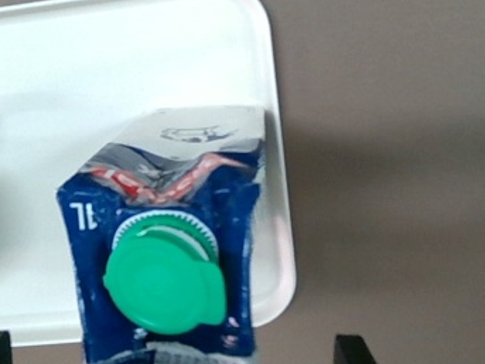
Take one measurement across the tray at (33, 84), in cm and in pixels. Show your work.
Actual size ≈ 22.0 cm
Edge pixels: (24, 5), (62, 341)
Apparent size = √((62 - 24)² + (341 - 5)²) = 338 px
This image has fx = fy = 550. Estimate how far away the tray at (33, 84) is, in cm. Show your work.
Depth = focal length · actual size / apparent size = 550 · 22.0 / 338 = 35.8 cm
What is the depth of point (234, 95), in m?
0.330
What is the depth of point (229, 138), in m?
0.245
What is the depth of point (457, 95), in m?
0.324
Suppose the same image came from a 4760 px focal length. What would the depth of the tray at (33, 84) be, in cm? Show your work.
Depth = focal length · actual size / apparent size = 4760 · 22.0 / 338 = 309.8 cm
